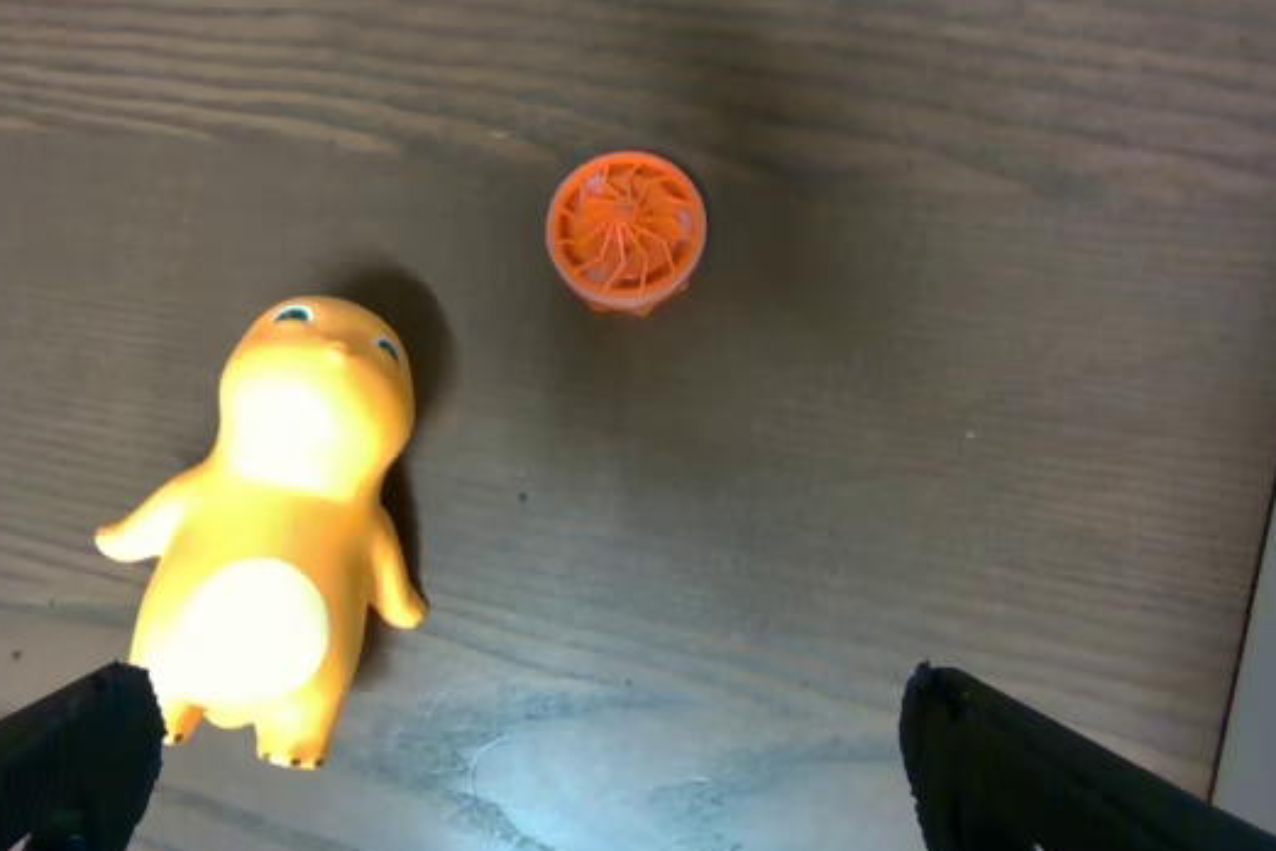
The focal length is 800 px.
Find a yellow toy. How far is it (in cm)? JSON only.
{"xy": [267, 534], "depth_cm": 22.7}
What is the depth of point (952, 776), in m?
0.082
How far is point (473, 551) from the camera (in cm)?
27.6
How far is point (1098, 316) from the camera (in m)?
0.255
